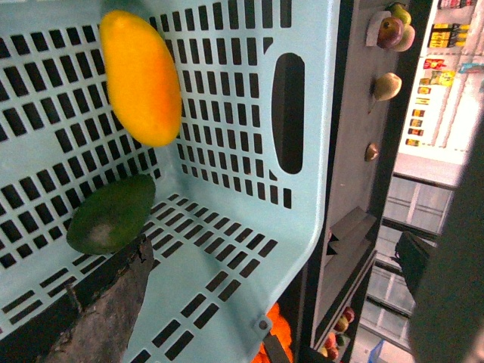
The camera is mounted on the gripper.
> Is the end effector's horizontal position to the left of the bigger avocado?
no
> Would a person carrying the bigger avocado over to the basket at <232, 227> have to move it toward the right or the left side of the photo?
right
